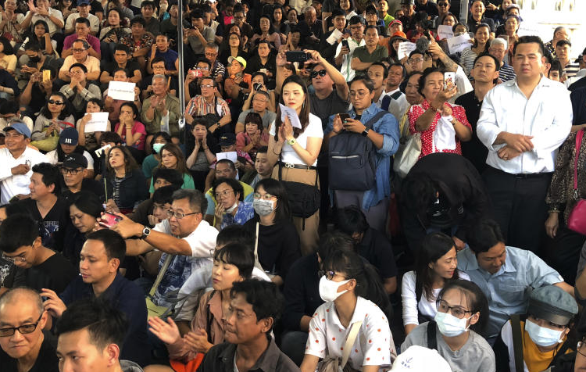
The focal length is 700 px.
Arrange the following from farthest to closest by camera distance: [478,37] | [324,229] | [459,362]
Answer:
[478,37] → [324,229] → [459,362]

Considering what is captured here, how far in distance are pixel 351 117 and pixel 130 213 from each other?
2.09 meters

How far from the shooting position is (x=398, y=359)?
2.69 meters

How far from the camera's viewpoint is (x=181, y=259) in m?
4.77

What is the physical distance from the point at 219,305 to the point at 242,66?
614 centimetres

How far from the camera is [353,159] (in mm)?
5325

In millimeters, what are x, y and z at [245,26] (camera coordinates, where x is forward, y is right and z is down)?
(11193, -750, -2530)

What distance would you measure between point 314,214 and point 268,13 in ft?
22.4

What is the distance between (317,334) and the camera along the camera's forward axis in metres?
3.75

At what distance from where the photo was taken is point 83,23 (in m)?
10.3

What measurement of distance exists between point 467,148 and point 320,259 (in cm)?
190

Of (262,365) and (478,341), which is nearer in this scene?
(262,365)

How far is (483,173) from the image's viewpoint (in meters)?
5.19

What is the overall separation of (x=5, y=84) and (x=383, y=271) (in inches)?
252

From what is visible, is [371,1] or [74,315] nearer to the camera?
[74,315]

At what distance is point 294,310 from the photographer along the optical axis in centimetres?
451

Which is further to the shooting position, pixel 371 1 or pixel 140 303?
pixel 371 1

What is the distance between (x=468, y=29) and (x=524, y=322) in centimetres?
693

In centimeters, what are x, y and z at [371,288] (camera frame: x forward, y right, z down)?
(414, 47, 61)

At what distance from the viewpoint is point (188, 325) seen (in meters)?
4.43

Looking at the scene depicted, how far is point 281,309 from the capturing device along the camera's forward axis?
3.31 m

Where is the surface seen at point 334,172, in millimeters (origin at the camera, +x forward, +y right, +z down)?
(5397, 319, -106)

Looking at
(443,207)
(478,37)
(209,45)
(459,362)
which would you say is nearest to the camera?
(459,362)
